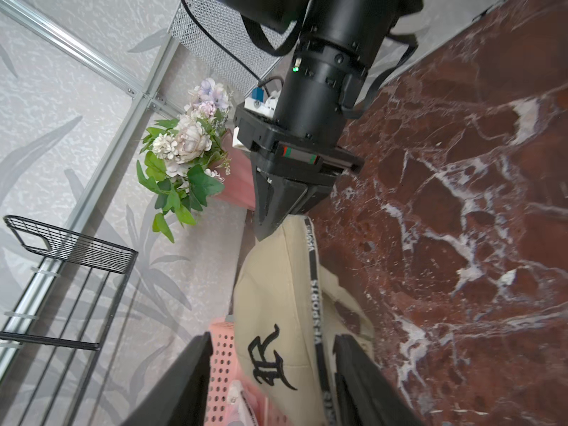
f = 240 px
**How far off is the surface at [182, 411] from whoever took this picture (cm)? A rough figure will do. Digits only.**
7

**Could you estimate how much farther the surface at [363, 233] is from the camera than the surface at [261, 156] (cm)? A rough figure will do. Digits only.**
25

**What's the 3D distance the surface at [182, 411] to the surface at [261, 156] (cm)? A rough figure will do. Digits only.**
13

**I want to know how far the surface at [325, 118] is from the camera. Report lengths in cm. A rough figure will do. Digits only.**
17

